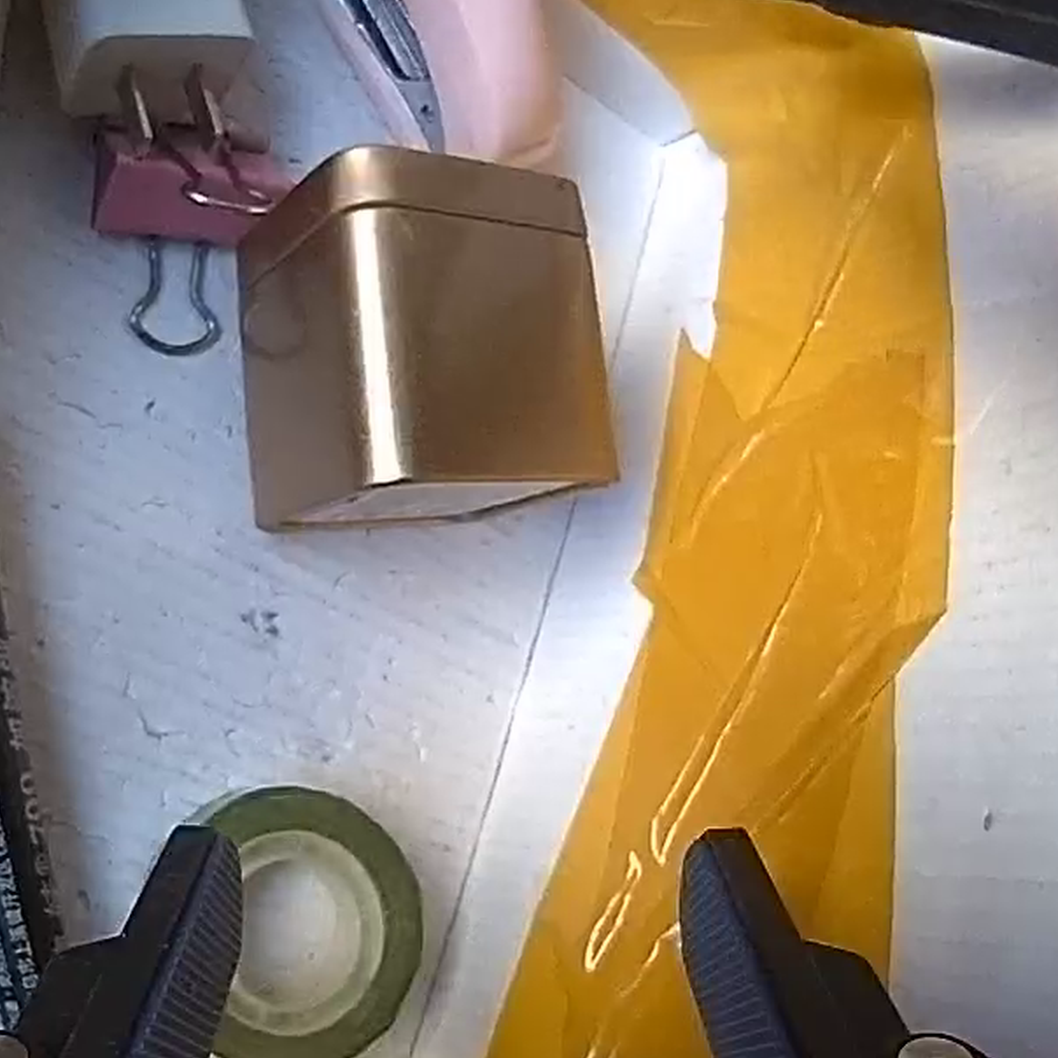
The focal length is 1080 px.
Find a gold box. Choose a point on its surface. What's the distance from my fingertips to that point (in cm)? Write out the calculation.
Where the fingertips would meet: pixel (449, 853), depth ≈ 13.1 cm
Gold box: pixel (423, 324), depth ≈ 15.0 cm
Ahead = object depth − fingertip depth = 15.0 − 13.1 = 1.9 cm
Right of the fingertips ≈ -0.4 cm
Down from the fingertips ≈ -7.0 cm
Distance = √(ahead² + right² + down²) = √(1.9² + (-0.4)² + (-7.0)²) = 7.3 cm
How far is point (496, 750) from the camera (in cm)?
20.4
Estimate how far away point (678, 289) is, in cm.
22.7
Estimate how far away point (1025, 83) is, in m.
0.159
